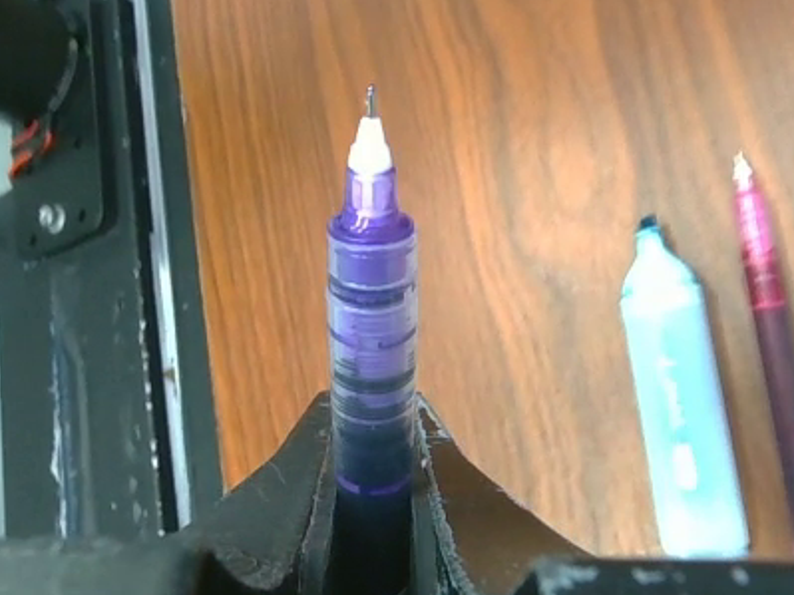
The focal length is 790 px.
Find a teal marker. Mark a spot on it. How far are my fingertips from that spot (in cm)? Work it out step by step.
Where the fingertips would meet: pixel (374, 409), depth ≈ 14.9 cm
Teal marker: pixel (681, 402), depth ≈ 22.2 cm
Forward = object depth - fingertip depth = 22.2 - 14.9 = 7.3 cm
Right of the fingertips ≈ 8.7 cm
Down from the fingertips ≈ 0.7 cm
Distance = √(forward² + right² + down²) = √(7.3² + 8.7² + 0.7²) = 11.4 cm
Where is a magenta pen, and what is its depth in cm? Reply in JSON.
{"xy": [775, 343], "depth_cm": 21.8}
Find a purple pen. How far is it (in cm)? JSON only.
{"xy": [373, 303], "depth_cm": 8.2}
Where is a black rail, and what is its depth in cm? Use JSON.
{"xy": [98, 225], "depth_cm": 37.8}
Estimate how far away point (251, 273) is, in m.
0.336
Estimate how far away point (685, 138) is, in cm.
24.4
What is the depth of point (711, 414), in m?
0.220
